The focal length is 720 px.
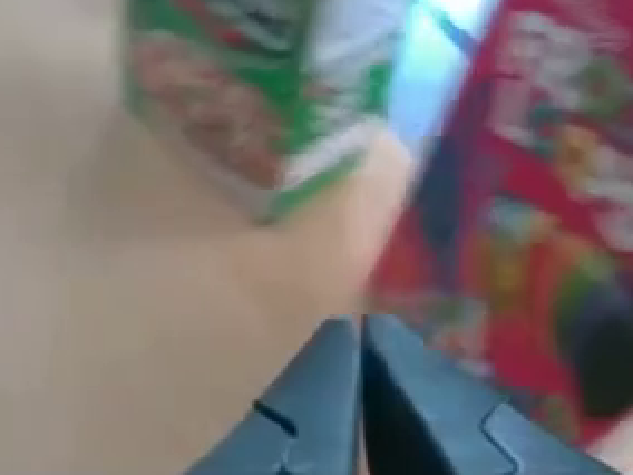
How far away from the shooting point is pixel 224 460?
0.062 meters

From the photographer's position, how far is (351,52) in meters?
0.190

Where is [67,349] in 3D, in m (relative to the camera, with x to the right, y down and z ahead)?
(-0.062, 0.028, 0.179)

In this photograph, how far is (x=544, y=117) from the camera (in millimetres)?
125

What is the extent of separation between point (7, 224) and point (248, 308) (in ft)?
0.231

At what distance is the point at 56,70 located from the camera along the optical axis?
9.37 inches

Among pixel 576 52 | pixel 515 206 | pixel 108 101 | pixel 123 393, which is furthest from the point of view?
pixel 108 101

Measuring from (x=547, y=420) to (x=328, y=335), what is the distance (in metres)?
0.070

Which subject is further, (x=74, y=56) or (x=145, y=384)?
(x=74, y=56)

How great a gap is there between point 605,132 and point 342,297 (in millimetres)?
104

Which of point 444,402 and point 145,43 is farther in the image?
point 145,43

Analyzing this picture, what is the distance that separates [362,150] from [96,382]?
111 millimetres

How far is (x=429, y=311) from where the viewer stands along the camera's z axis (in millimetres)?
177

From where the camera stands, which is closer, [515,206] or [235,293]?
[515,206]

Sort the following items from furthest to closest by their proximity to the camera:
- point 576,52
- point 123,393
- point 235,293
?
1. point 235,293
2. point 123,393
3. point 576,52

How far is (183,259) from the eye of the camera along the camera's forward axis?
20.2 cm

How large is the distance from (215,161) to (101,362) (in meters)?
0.074

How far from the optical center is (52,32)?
0.815 feet

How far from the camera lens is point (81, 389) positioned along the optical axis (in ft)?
0.567

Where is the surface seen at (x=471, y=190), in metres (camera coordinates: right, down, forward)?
(0.032, -0.010, 0.149)

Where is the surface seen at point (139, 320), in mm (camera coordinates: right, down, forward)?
(-46, 21, 188)

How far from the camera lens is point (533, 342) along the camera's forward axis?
14.1 centimetres

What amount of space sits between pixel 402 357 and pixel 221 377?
103 mm
